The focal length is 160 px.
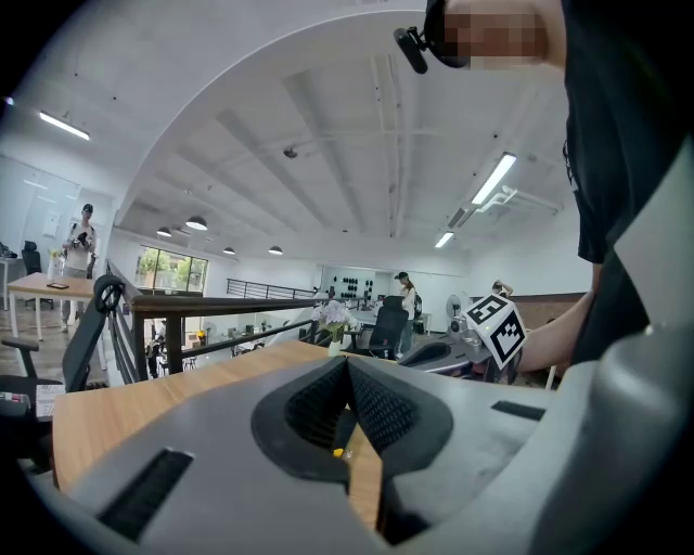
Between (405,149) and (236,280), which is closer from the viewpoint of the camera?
(405,149)

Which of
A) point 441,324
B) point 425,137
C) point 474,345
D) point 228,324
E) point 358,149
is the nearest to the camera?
point 474,345

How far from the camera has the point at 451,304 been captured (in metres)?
4.940

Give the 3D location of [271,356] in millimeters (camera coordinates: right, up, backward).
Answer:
(-392, -420, -774)

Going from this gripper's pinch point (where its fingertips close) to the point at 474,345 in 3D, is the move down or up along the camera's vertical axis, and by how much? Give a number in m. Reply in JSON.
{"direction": "down", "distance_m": 0.044}

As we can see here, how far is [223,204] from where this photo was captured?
448.8 cm

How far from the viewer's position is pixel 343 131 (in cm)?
219.7

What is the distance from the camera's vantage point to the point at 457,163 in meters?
2.205

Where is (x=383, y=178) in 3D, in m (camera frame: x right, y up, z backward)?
(0.817, 2.155, -3.219)

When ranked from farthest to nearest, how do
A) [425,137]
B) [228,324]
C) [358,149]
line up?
[228,324] > [358,149] > [425,137]

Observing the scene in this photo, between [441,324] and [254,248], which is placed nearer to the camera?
[441,324]

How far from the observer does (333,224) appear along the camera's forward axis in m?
5.998

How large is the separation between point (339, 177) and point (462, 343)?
12.958 ft

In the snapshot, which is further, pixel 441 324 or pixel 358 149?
pixel 441 324

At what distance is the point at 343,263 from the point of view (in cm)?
586.5

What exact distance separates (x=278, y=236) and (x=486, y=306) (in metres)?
6.931

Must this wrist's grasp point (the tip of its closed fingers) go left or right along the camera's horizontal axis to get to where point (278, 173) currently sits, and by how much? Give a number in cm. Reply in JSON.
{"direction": "left", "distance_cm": 160.3}

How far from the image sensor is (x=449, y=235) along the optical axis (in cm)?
386.7

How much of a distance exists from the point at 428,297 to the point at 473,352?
5806 mm

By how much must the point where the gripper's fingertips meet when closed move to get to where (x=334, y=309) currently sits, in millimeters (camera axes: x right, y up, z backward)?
(-62, -104, -666)

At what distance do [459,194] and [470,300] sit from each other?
3817 mm

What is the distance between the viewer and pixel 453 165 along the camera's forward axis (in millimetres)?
2278

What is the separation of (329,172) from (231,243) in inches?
218.85

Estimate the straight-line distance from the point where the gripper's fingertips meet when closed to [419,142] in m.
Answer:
3.157

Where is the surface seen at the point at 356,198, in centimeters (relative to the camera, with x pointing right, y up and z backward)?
(28.4, 214.2, -424.2)

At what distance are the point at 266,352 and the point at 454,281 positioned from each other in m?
6.122

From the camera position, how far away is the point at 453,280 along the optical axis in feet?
16.997
